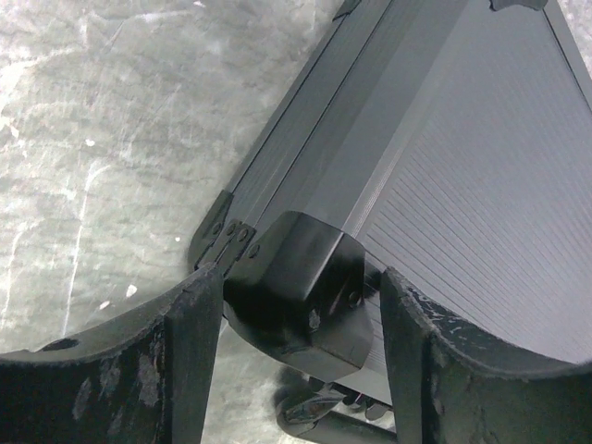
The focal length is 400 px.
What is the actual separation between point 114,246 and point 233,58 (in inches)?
4.33

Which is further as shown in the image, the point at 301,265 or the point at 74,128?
the point at 74,128

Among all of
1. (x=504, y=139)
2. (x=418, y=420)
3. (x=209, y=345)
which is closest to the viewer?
(x=418, y=420)

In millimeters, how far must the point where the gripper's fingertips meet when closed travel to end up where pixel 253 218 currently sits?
29

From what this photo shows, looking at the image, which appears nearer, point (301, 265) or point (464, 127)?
point (301, 265)

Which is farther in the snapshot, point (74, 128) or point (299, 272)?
point (74, 128)

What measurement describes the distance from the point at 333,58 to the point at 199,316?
13.1cm

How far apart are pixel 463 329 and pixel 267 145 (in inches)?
5.18

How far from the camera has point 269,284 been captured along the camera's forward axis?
0.429ft

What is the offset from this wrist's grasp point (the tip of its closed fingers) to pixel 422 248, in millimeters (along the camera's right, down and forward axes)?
(47, -8, 7)

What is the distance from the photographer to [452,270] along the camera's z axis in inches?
6.61

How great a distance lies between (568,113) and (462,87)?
86 millimetres

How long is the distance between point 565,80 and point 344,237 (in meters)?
0.154

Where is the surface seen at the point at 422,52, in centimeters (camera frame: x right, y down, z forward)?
(4.8, -6.4, 14.9)

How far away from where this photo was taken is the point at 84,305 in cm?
18.9

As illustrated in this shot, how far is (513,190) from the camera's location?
0.600ft

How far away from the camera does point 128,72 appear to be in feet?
0.603

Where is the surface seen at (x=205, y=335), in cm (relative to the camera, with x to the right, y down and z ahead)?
(-2.5, 3.2, 11.4)

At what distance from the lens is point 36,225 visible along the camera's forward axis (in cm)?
17.6

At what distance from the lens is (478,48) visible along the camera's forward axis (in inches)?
6.20

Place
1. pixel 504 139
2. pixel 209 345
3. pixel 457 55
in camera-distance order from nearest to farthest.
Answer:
pixel 209 345 → pixel 457 55 → pixel 504 139

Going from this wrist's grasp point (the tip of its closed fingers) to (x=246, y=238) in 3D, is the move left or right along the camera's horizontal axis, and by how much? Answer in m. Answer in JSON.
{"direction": "left", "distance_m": 0.022}

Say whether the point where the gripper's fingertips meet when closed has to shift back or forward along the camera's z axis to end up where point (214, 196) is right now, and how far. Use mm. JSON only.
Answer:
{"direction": "forward", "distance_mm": 63}

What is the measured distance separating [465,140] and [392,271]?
70mm

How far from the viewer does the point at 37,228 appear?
0.577ft

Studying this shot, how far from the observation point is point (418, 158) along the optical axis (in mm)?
149

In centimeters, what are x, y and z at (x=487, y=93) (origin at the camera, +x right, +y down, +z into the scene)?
(8.2, -5.4, 16.4)
